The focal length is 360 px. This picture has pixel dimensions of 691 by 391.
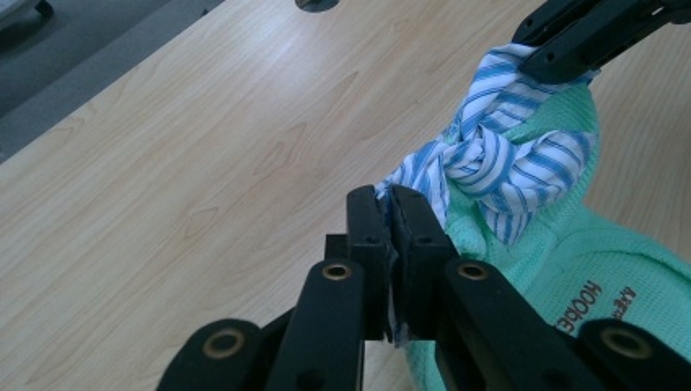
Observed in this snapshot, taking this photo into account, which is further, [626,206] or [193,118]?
[193,118]

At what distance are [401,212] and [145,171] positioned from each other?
0.267 metres

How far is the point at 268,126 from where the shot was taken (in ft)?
0.979

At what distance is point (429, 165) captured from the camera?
10.1cm

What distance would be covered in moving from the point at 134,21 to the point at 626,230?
61.19 inches

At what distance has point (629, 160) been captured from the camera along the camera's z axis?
25.7 centimetres

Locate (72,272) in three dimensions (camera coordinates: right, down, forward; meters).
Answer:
(-0.198, 0.056, 0.253)

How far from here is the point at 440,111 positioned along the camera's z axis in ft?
0.954

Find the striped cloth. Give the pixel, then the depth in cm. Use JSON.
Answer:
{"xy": [479, 160], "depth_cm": 11.3}

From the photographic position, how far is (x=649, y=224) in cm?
23.5

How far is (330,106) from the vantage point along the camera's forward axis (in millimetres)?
302

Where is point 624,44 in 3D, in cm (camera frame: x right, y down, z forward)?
(9.7, -5.3, 12.3)

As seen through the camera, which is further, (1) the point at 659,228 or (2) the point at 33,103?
(2) the point at 33,103

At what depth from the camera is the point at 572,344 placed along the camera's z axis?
58mm

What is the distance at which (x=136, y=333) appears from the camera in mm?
231

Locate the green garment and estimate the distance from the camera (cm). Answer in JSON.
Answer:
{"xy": [602, 269], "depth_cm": 21.5}

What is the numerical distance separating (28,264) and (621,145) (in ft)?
1.475

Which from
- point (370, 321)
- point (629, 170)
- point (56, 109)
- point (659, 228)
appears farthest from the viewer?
point (56, 109)

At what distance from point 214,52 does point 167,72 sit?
0.159 ft
